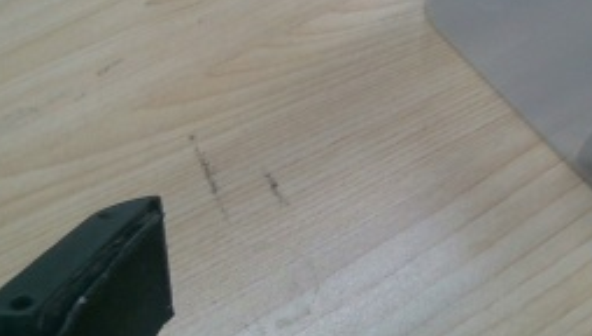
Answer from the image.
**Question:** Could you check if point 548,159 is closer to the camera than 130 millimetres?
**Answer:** No.

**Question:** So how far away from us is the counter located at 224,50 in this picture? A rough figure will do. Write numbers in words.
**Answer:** Two hundred thirty millimetres.

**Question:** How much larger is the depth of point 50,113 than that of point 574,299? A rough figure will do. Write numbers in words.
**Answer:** Sixty-six millimetres.

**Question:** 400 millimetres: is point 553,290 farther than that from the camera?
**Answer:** No.

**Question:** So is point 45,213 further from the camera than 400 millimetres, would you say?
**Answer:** No.

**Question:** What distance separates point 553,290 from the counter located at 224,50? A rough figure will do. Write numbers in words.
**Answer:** One hundred sixty-five millimetres.

